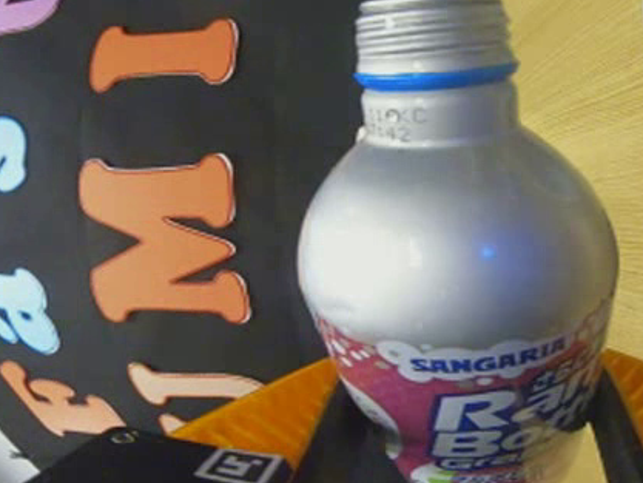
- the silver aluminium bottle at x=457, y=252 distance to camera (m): 0.08
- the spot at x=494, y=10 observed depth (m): 0.07
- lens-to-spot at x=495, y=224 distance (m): 0.08
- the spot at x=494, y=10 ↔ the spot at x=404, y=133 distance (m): 0.03
